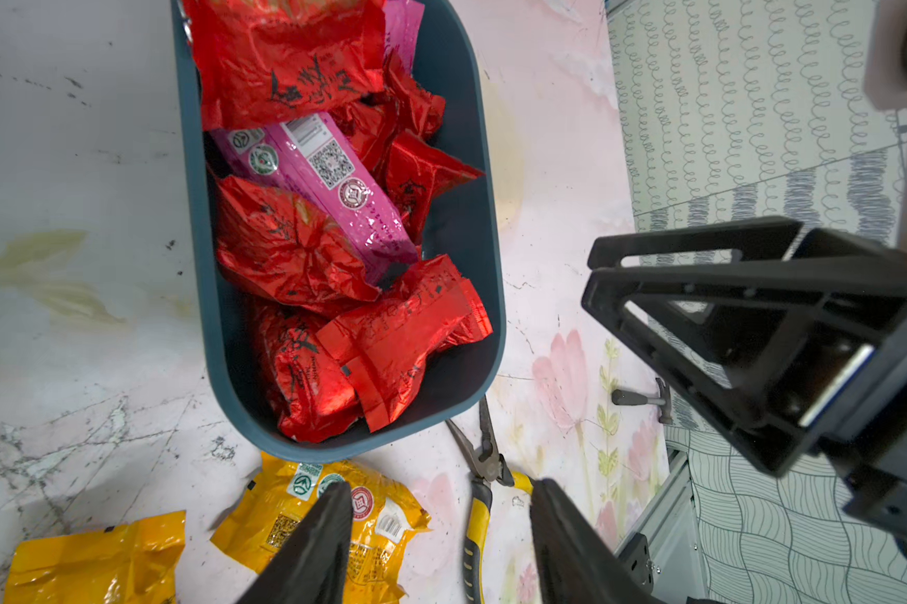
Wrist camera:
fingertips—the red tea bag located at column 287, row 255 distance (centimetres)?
11.7 cm
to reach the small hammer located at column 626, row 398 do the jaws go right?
yes
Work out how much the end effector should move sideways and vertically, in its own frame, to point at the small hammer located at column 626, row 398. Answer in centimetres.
24.0 cm right and 22.0 cm down
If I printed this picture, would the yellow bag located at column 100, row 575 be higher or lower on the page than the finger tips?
lower
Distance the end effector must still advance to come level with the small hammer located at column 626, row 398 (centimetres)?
29.0 cm
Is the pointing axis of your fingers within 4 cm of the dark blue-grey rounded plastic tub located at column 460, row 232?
yes
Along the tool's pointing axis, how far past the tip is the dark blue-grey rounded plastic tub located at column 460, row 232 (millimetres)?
178 mm
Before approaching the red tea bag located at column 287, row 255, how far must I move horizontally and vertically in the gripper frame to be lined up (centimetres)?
7.0 cm left and 3.5 cm up
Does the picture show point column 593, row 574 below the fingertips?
yes
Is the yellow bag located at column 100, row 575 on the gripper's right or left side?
left
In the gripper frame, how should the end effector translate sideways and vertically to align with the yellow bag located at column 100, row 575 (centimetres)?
12.5 cm left and 5.4 cm down
